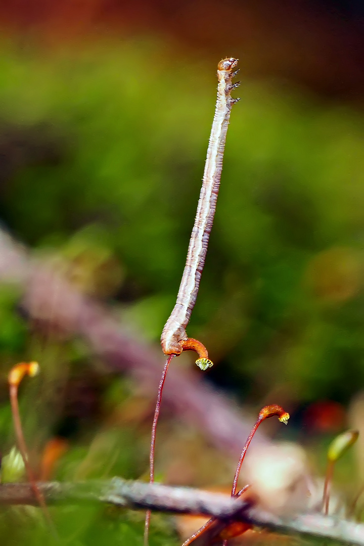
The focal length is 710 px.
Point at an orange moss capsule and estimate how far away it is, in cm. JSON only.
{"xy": [199, 352], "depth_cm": 4.5}
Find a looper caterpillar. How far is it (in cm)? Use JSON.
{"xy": [201, 212], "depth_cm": 4.9}
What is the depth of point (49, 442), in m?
0.065
